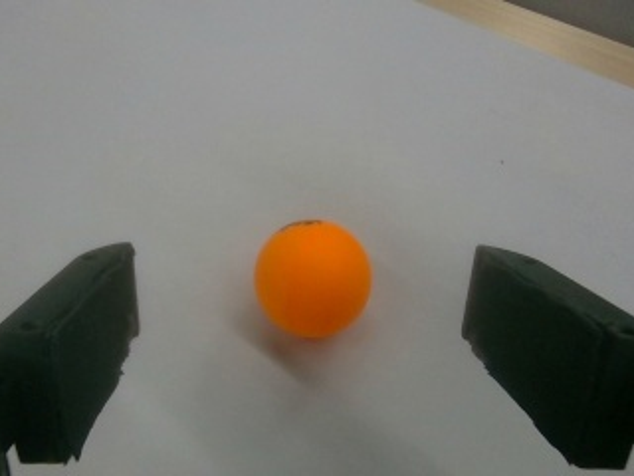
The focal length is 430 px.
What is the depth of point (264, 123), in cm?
22.8
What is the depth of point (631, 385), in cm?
6.4
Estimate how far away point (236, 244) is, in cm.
18.4
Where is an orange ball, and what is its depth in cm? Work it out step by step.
Location: (312, 262)
Edge pixels: (313, 221), (313, 336)
Apparent span = 336 - 221 = 115 px
Physical span ≈ 3.8 cm
Depth = focal length · physical span / apparent span = 430 · 3.8 / 115 = 14.2 cm
